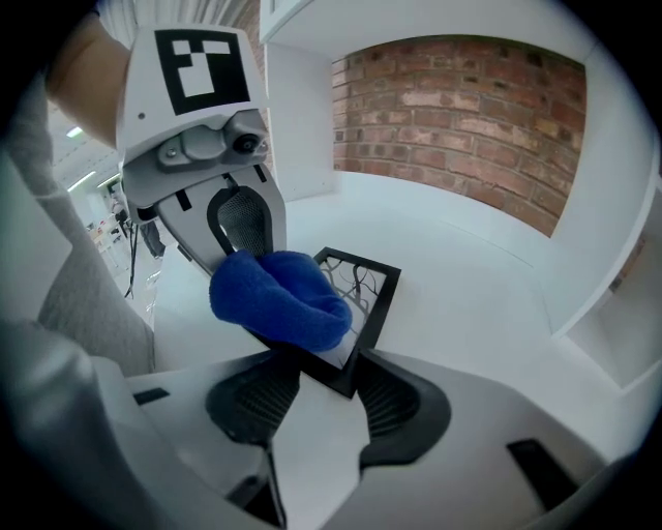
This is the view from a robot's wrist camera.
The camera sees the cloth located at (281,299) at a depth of 96 millimeters.
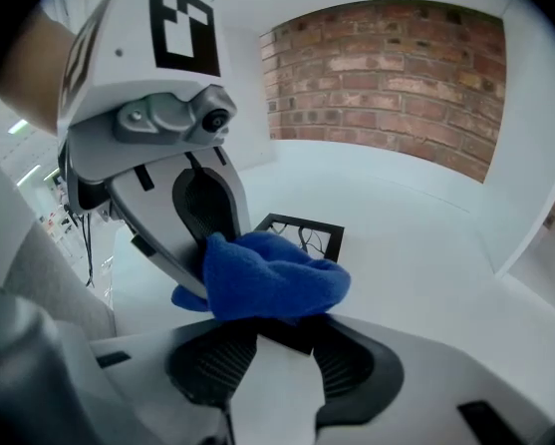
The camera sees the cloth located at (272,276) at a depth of 67 millimeters.
